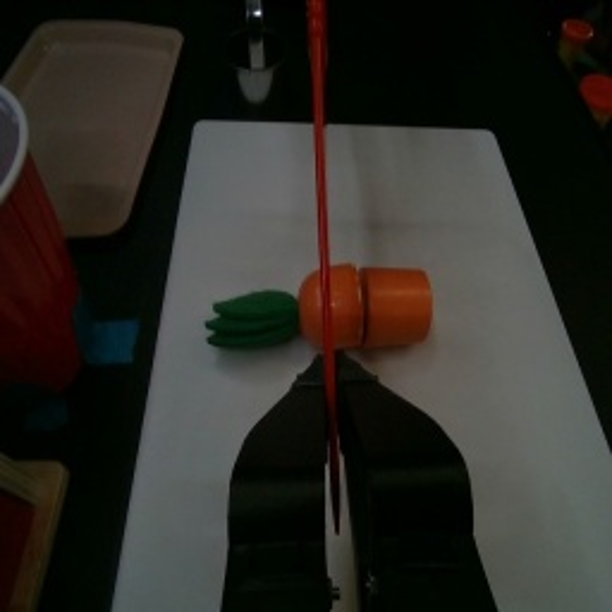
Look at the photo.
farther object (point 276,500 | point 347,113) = point 347,113
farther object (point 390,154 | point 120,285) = point 390,154
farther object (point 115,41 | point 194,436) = point 115,41
